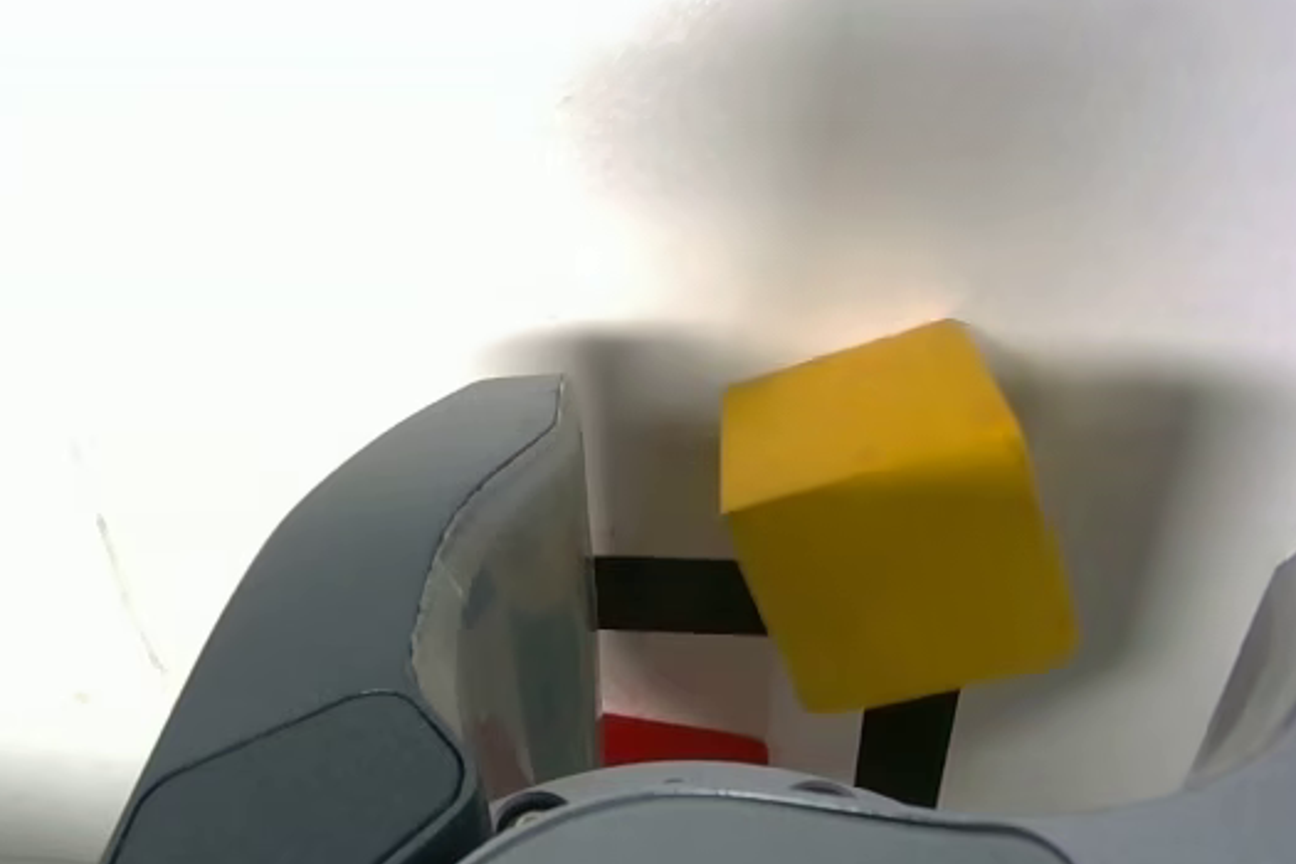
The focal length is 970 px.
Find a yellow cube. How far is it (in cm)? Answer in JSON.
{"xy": [897, 546], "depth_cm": 13.3}
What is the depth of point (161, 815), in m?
0.068
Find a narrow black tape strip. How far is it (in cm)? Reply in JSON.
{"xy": [907, 736], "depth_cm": 20.3}
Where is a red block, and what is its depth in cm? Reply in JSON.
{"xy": [633, 741], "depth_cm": 21.1}
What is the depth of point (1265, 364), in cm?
15.3
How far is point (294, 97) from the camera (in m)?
0.152
